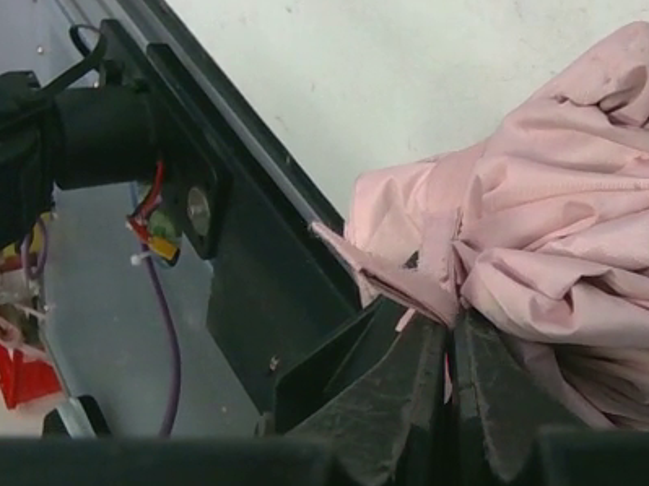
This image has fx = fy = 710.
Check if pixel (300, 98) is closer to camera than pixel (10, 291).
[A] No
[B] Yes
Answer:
[B]
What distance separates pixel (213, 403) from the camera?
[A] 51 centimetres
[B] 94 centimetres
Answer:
[A]
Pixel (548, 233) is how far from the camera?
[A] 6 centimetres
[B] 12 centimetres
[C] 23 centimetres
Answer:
[B]
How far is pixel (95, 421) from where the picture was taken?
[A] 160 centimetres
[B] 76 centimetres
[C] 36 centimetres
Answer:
[B]
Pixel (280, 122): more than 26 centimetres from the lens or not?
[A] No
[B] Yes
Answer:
[B]
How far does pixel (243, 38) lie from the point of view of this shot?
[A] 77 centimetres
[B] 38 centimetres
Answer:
[B]
